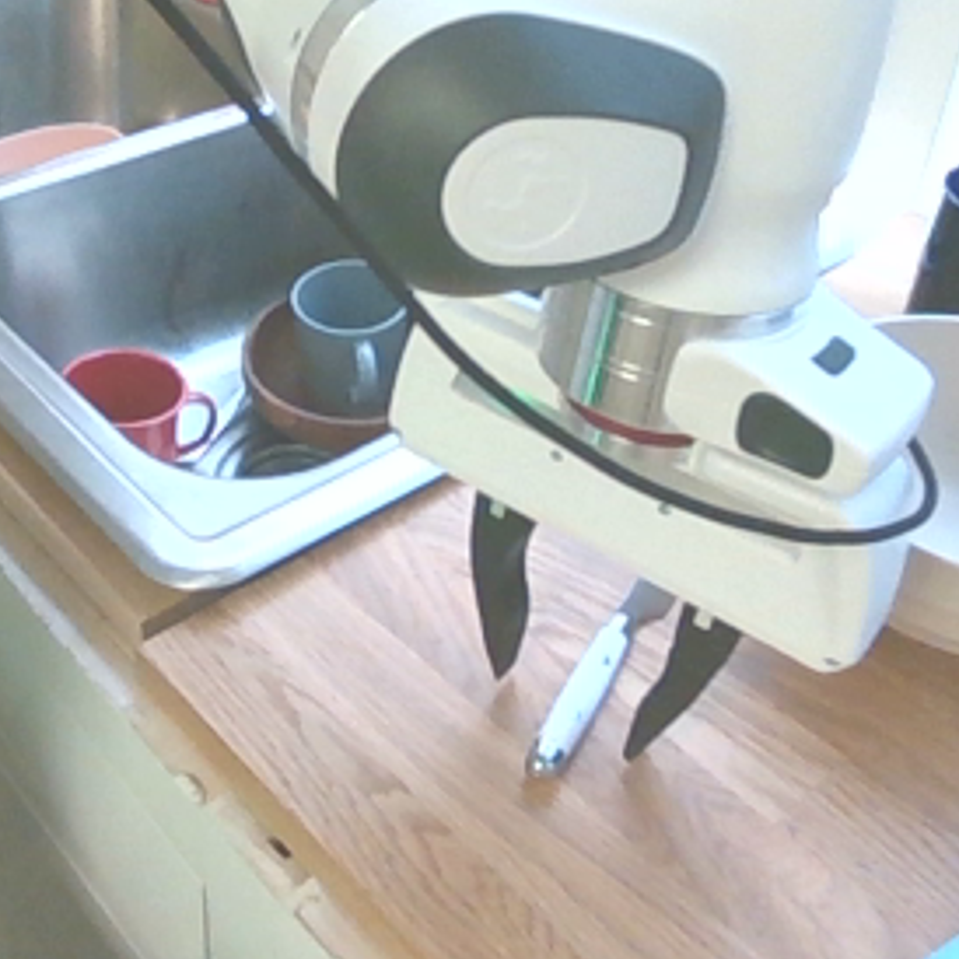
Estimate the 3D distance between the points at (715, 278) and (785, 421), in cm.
4.9
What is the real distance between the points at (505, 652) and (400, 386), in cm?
13.0
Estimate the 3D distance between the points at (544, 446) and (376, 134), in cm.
18.7
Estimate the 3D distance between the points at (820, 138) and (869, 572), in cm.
13.9
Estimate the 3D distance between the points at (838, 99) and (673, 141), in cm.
5.8
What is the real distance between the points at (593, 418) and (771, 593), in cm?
8.4
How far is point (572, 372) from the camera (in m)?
0.462
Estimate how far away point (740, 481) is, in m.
0.456
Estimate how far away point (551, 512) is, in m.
0.524
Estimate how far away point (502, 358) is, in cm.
51.1
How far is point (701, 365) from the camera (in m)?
0.431
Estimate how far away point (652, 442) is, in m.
0.469
